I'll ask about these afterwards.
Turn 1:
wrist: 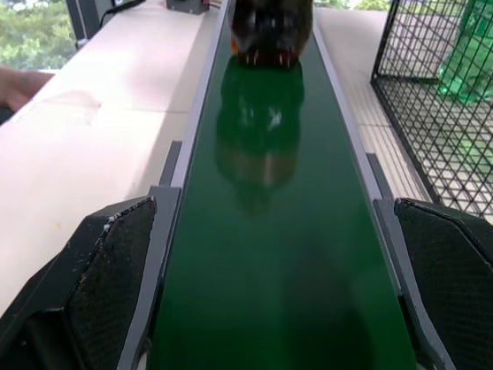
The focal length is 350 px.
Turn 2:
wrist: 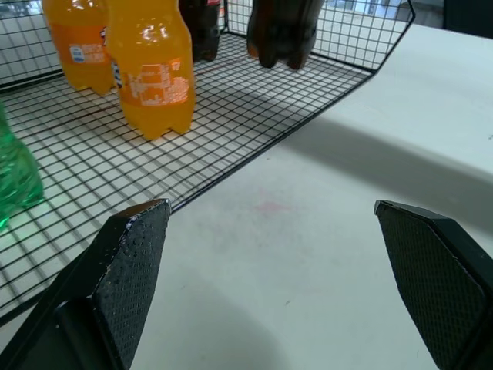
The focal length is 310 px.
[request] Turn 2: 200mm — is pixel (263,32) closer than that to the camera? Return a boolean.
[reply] false
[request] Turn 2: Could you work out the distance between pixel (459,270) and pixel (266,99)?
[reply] Around 284mm, point to point.
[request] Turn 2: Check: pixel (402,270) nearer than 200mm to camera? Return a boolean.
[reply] true
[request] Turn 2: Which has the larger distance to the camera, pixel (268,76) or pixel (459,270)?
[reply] Pixel (268,76).
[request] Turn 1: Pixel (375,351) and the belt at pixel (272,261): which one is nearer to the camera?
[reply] Looks like pixel (375,351).
